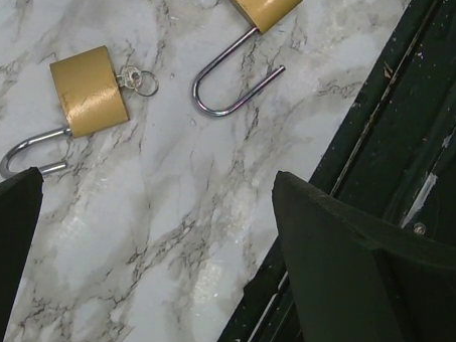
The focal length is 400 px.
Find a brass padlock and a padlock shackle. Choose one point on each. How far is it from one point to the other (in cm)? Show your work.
Brass padlock: at (87, 82), depth: about 32.8 cm
Padlock shackle: at (216, 113), depth: about 34.1 cm
Gap across the image: about 11.2 cm
Depth gap = 34.1 - 32.8 = 1.3 cm
Total distance = sqrt(gap across the image^2 + depth gap^2) = sqrt(11.2^2 + 1.3^2) = 11.3 cm
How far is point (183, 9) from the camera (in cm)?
34.5
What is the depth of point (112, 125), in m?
0.34
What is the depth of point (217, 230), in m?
0.35
